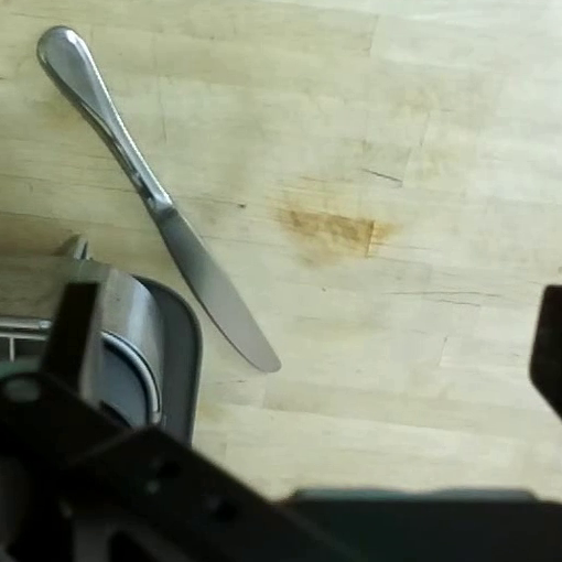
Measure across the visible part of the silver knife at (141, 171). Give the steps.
Real size ~ 24.8 cm
Endpoints: (48, 31), (274, 370)
Size in the image = sqrt((274 - 48)**2 + (370 - 31)**2) = 407 px
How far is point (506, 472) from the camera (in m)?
0.535
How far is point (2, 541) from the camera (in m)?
0.114
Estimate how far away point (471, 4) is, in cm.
42.0
